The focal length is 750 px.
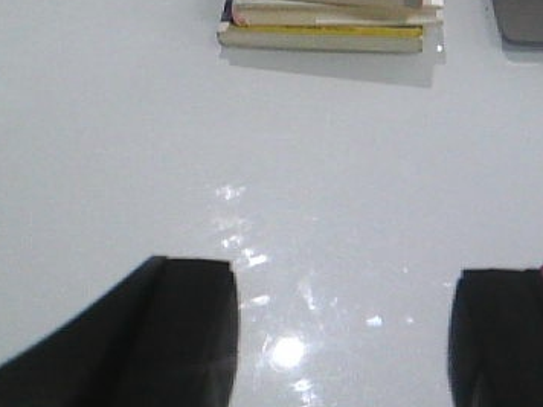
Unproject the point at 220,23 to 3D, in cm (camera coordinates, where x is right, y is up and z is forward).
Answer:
(-3.8, 13.5, 55.9)

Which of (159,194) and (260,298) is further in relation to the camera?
(159,194)

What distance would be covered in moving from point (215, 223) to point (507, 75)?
0.240 m

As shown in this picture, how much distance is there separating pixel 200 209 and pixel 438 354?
0.540ft

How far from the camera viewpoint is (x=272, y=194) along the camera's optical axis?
1.515 ft

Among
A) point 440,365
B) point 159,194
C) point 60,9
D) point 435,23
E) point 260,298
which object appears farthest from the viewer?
point 60,9

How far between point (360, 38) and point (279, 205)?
0.530ft

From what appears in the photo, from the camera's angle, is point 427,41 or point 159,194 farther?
point 427,41

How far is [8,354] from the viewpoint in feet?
1.315

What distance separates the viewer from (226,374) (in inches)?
4.23

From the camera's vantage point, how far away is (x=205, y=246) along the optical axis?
438 millimetres

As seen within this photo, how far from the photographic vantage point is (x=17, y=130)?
51.3 cm

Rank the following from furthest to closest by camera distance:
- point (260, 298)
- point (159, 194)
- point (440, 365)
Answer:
point (159, 194), point (260, 298), point (440, 365)

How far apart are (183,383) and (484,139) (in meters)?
0.424

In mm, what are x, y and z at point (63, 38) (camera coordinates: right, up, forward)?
(-157, 125, 580)

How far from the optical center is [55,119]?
0.518 meters

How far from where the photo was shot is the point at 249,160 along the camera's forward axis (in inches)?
18.96

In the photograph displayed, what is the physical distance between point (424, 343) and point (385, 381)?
3.0 centimetres

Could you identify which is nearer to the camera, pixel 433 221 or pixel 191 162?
pixel 433 221

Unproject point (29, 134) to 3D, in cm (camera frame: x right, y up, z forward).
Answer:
(-15.7, 4.6, 50.9)

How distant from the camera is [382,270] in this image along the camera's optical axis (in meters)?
0.419

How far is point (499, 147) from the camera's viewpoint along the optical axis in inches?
18.73

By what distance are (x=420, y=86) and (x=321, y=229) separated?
14.9cm
